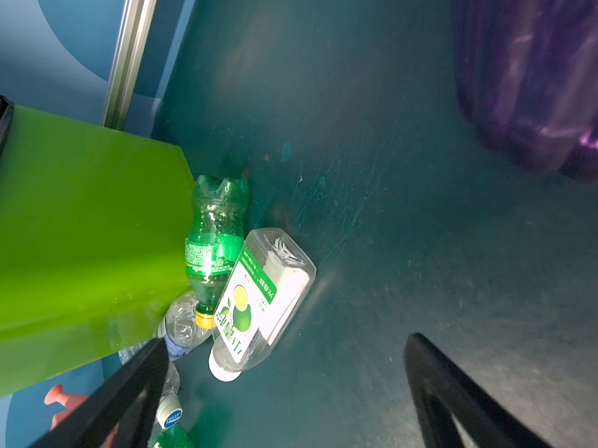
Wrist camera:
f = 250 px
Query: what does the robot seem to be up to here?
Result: probably picking up plastic bottles
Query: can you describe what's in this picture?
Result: a few plastic bottles lie on a dark greenish floor beside a bright green box-like object, with a shiny purple thing in the top right corner and two dark gripper fingers at the bottom.
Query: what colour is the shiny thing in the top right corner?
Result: it's purple.
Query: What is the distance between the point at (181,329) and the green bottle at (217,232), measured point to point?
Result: about 12.3cm
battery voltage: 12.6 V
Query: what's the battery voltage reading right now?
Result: 12.6 V
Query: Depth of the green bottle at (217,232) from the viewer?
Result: about 25.5cm
